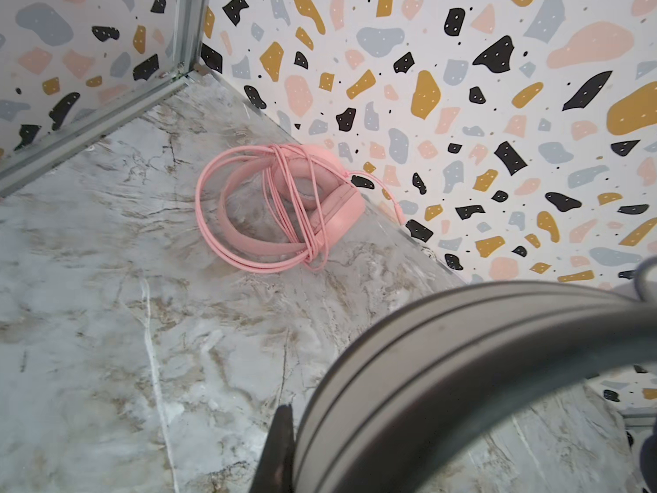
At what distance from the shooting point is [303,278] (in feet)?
1.394

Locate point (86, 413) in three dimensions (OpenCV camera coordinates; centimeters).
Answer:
(-21.6, 13.9, 24.1)

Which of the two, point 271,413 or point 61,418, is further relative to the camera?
point 271,413

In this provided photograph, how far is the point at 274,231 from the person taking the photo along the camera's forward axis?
1.420 ft

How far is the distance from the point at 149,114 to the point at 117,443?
38.3cm

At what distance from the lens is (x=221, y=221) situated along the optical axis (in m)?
0.358

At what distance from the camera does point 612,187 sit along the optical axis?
0.460 meters

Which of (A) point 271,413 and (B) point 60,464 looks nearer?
(B) point 60,464

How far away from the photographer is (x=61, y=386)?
0.790 ft

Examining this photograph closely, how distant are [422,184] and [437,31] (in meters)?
0.219

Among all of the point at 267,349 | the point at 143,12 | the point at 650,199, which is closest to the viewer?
the point at 267,349

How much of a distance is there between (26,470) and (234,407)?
0.168 meters

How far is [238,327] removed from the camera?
13.56 inches

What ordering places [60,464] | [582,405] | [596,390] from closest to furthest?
[60,464] → [582,405] → [596,390]

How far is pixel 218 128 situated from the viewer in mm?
464

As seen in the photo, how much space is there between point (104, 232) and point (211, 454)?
0.820 feet

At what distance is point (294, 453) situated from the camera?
69 mm

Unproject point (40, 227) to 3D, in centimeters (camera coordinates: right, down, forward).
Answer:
(-29.8, -1.9, 28.4)

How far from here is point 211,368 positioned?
30.9 cm

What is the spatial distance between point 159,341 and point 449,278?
0.519m

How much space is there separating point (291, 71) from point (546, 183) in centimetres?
43.7

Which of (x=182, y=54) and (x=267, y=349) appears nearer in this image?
(x=267, y=349)

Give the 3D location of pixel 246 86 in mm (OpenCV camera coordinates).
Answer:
(-153, -274, 540)
